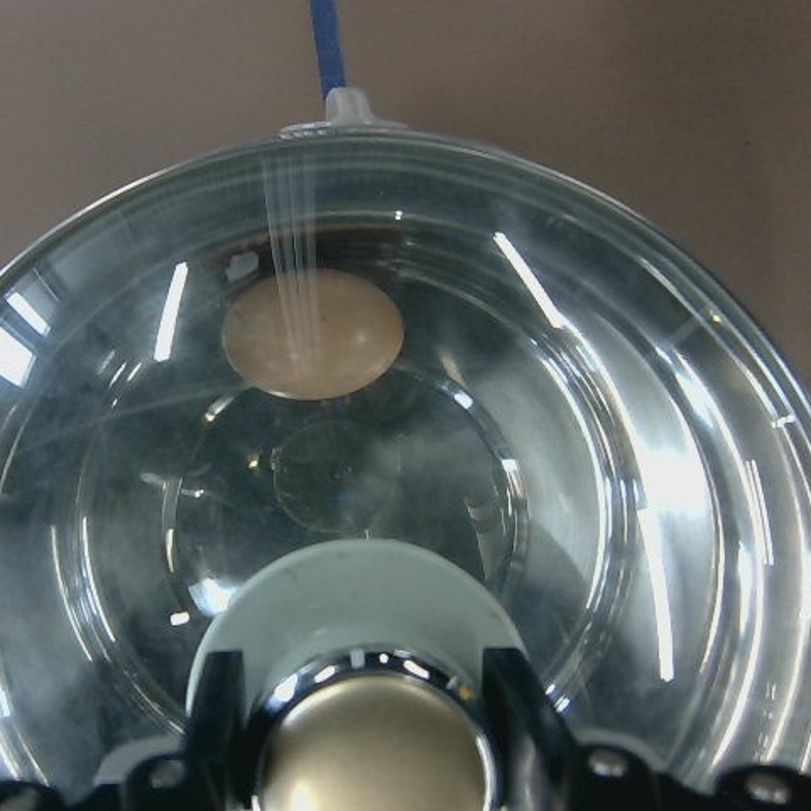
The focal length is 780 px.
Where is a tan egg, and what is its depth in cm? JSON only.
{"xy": [311, 333], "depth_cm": 25.5}
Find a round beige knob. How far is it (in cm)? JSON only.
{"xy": [379, 742], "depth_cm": 13.0}
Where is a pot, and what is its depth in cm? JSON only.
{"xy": [353, 325], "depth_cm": 25.5}
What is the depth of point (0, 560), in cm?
23.5
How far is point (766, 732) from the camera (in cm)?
19.3
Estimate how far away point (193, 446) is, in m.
0.288
